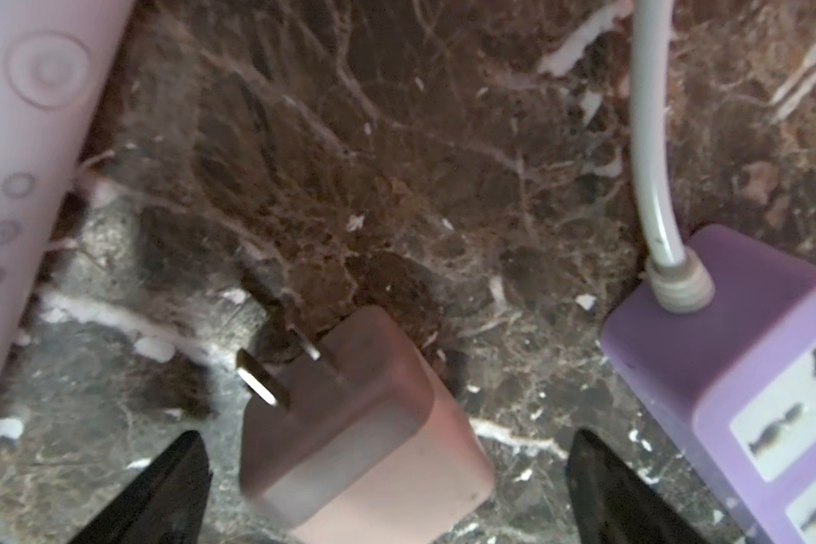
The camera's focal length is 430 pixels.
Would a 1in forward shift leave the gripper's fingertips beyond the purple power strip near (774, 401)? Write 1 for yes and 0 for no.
1
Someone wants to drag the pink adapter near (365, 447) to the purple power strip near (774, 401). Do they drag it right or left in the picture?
right
